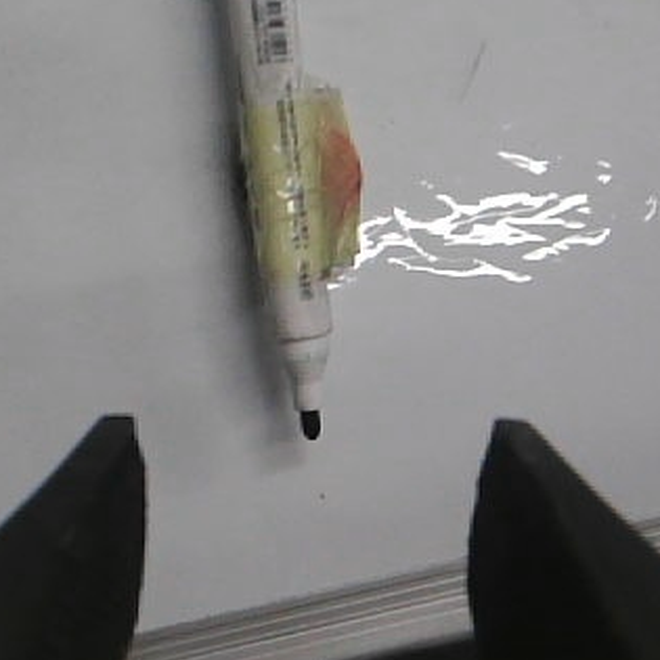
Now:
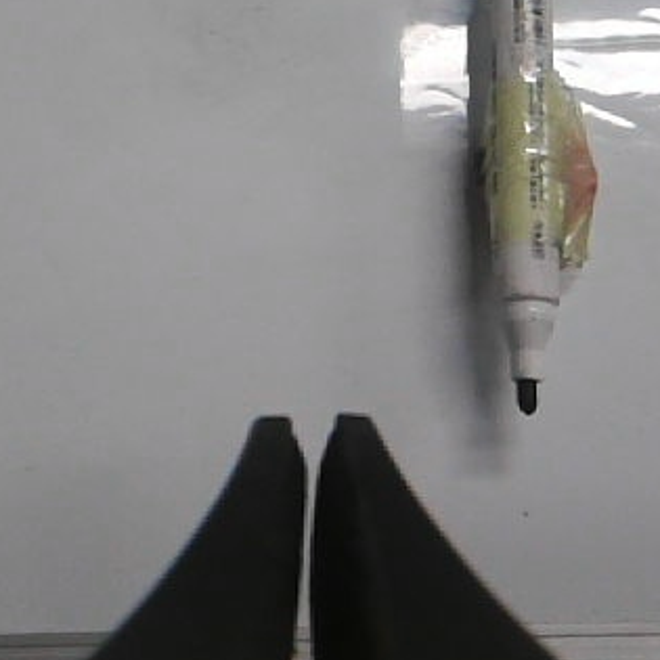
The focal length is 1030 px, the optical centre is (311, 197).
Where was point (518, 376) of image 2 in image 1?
[300, 407]
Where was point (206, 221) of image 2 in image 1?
out of view
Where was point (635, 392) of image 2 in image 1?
[412, 367]
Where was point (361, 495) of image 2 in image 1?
on the gripper
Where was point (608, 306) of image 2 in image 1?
[383, 289]
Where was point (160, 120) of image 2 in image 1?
out of view
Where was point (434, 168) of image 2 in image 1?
[197, 173]
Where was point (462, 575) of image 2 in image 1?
on the gripper
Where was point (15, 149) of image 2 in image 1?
out of view
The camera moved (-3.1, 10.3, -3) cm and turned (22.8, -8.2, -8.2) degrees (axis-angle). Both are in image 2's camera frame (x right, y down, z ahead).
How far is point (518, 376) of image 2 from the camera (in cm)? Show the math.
Same point in image 1: (300, 407)
Lens distortion: small
With the camera's turn undone = (300, 407) rotated by (-22.8, 8.2, 8.2) degrees = (392, 910)
Disparity in y = 910 - 376 = 534 px
Pixels from centre = 910 - 197 = 713 px
Depth = (focal length * move down - pixels from centre * move ahead) / disparity = (1030 * 10.3 - 713 * (-3)) / 534 = (10609 - (-2139)) / 534 = 12748 / 534 = 23.9 cm
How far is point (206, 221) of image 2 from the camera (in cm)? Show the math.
Same point in image 1: out of view, so can't triangulate
Depth by eye ≈ 27.2 cm
